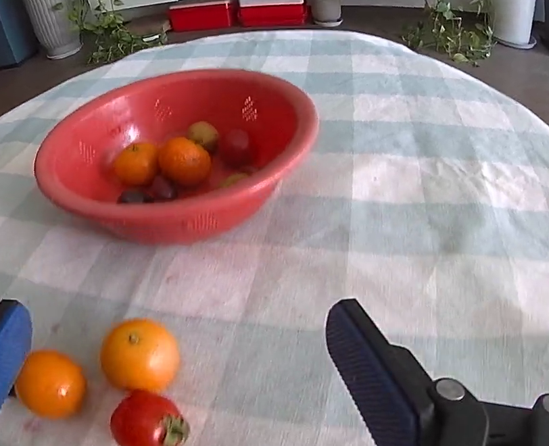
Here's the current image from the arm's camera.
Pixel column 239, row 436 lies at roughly 17cm from the camera.
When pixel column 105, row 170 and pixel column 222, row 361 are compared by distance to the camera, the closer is pixel column 222, row 361.
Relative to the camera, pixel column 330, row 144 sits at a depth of 34cm.
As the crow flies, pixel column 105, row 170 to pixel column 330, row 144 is 18cm.
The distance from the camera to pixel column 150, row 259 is 26cm.
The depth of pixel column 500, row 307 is 21cm.
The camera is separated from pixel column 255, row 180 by 21cm.
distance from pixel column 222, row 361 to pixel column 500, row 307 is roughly 16cm
